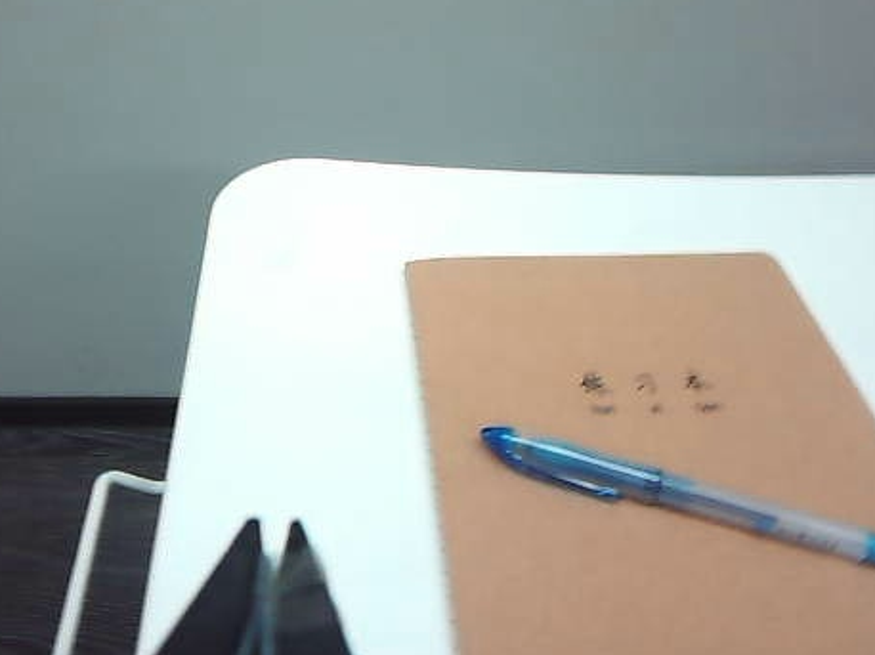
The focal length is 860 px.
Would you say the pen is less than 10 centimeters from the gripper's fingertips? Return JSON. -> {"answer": false}
